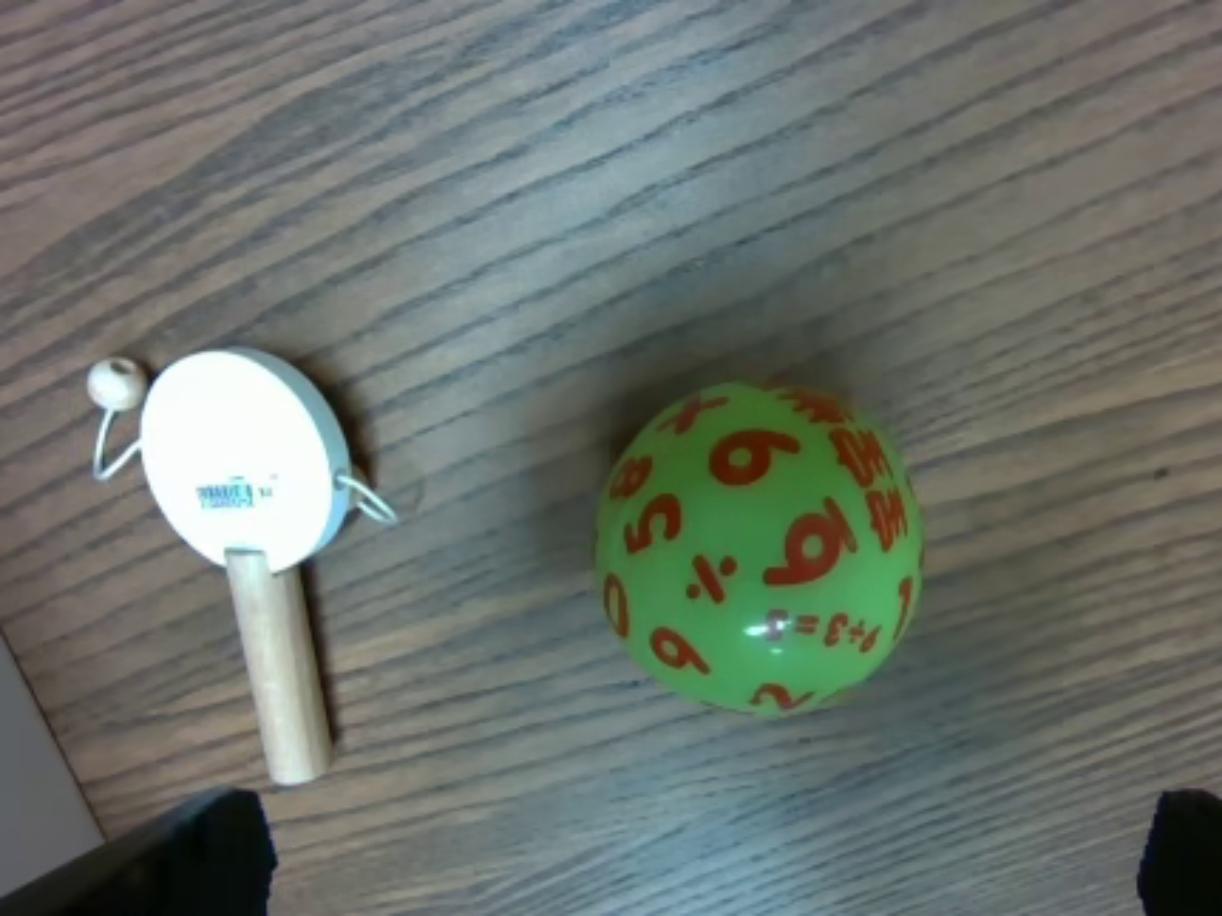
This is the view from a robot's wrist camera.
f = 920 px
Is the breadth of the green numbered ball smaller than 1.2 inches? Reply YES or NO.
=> NO
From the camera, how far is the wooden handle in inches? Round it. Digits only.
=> 8
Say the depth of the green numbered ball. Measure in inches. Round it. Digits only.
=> 6
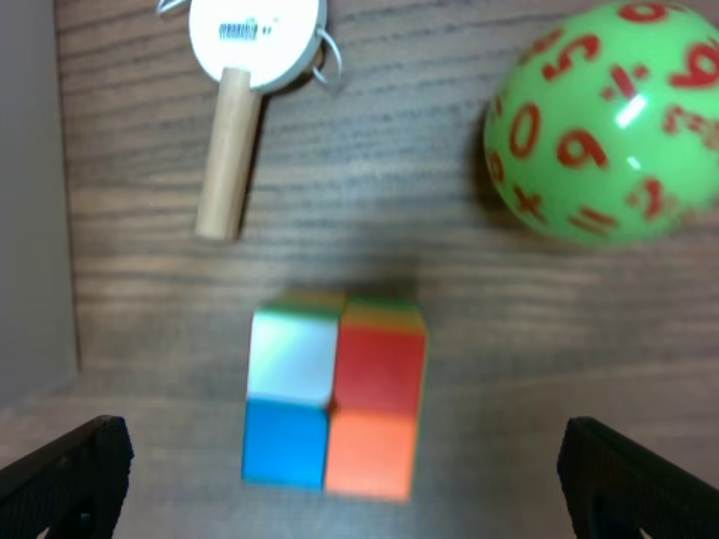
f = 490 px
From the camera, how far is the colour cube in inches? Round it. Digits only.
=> 5
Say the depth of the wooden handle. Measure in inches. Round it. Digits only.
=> 7
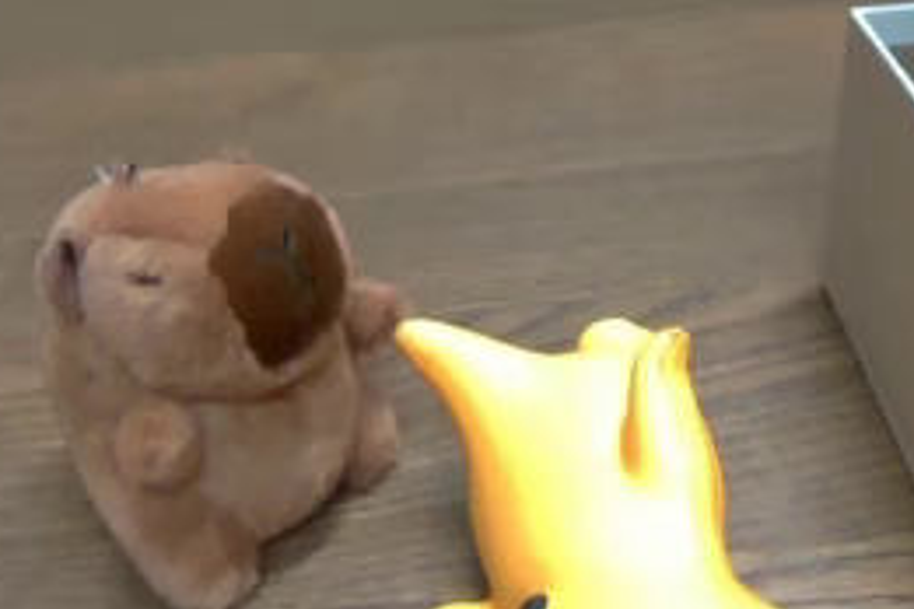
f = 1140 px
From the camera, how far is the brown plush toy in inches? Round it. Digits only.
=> 10
